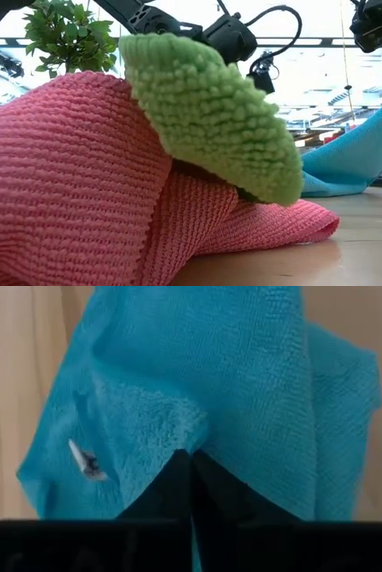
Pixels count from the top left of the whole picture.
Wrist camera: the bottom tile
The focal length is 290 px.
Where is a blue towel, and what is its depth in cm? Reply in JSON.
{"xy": [236, 387], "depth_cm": 12.5}
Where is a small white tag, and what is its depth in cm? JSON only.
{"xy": [87, 462], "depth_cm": 15.5}
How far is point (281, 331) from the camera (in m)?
0.116
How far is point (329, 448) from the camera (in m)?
0.120
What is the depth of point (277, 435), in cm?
11.6
